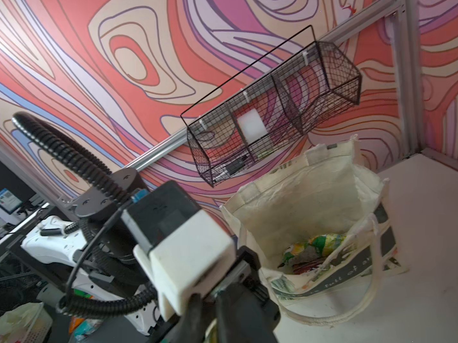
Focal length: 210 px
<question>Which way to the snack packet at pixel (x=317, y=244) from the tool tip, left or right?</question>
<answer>right</answer>
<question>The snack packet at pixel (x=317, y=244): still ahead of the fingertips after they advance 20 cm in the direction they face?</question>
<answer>Yes</answer>
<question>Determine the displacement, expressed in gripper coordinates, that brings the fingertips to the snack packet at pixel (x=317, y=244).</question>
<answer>23.1 cm right, 22.4 cm down and 27.8 cm forward</answer>
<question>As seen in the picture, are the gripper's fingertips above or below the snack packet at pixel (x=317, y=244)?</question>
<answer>Below</answer>
